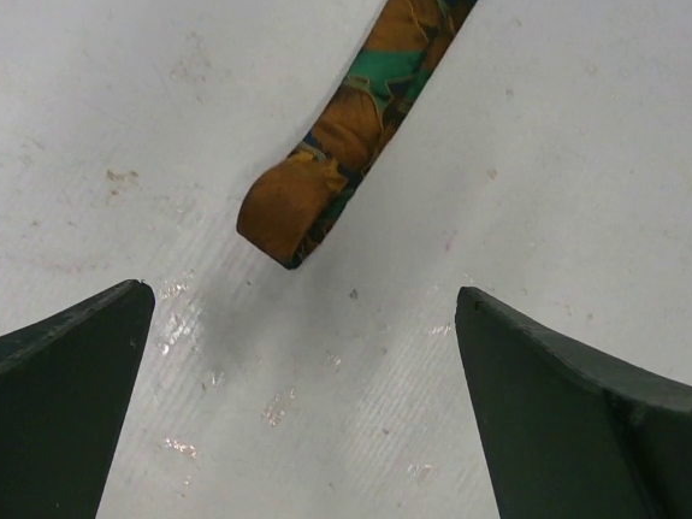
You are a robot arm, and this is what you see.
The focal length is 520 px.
In gripper-forward terms, how far away is the fabric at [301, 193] from the tips? Report lengths in mm. Answer in a sentence.
Along where the gripper points, the separation between its tips and the fabric is 87 mm.
